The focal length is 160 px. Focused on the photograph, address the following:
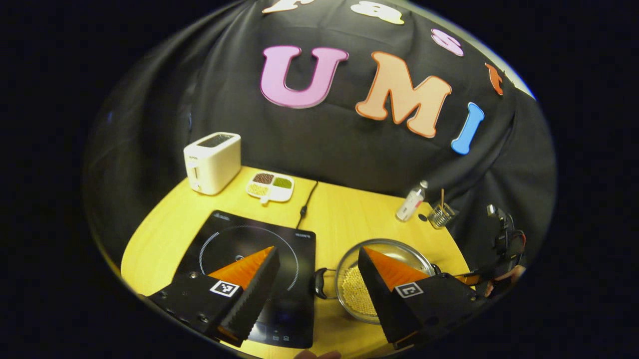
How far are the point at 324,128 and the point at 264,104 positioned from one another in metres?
0.235

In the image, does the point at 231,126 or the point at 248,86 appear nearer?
the point at 248,86

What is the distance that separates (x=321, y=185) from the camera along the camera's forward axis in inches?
24.17

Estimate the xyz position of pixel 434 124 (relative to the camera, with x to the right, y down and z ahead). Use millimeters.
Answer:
(433, -250, 458)

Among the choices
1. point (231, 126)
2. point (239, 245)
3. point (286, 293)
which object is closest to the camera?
point (286, 293)

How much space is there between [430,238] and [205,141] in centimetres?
87.0

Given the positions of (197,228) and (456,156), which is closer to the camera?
(197,228)

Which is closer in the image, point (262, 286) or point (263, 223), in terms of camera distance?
point (262, 286)

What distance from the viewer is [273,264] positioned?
0.122 meters

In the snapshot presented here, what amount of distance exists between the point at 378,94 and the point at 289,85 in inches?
11.50

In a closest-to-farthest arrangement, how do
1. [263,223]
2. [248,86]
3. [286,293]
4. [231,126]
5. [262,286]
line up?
[262,286] < [286,293] < [263,223] < [248,86] < [231,126]

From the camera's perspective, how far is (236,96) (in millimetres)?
452

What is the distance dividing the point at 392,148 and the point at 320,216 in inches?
15.04

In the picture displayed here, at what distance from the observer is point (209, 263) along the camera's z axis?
0.202 m

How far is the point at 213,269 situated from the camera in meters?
0.194

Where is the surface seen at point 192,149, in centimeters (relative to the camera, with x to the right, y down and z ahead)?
(-35.9, -10.4, 33.1)

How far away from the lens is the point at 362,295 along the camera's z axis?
0.220m

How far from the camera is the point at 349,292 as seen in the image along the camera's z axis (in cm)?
22.7

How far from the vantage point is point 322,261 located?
0.323m

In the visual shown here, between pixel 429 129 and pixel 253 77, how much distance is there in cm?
68.3

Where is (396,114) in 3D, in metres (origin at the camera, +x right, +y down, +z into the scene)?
(0.260, -0.263, 0.457)

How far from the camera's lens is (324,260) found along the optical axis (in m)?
0.328

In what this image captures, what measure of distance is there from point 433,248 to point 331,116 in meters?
0.627
